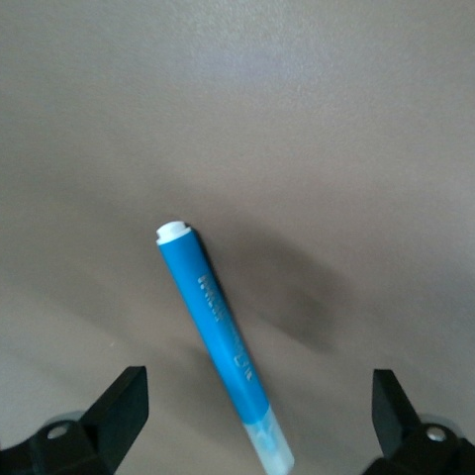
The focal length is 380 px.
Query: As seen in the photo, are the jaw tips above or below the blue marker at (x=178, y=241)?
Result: below
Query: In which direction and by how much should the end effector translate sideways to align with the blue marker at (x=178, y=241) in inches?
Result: left by 1.3 in
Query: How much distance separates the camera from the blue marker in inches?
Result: ~5.8 in
